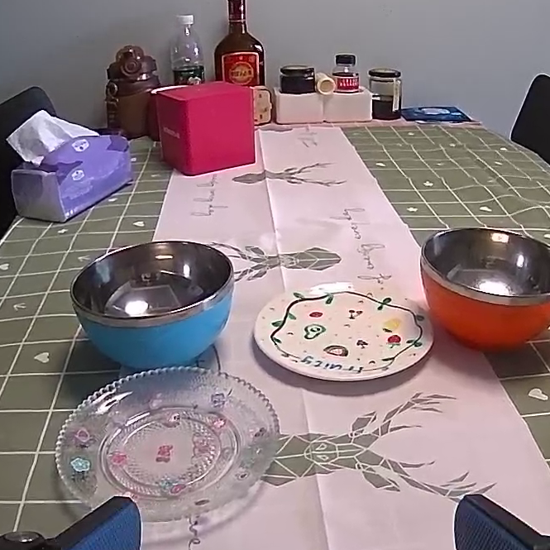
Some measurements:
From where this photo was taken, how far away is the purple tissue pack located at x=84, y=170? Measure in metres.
roughly 0.769m
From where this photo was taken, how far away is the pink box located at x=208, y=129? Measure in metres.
roughly 0.867m
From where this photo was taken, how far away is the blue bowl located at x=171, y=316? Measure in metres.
roughly 0.426m
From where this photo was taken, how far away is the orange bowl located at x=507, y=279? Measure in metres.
roughly 0.522m
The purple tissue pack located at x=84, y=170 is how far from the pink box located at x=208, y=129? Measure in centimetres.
roughly 20.3cm
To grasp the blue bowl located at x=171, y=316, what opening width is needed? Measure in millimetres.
roughly 116mm
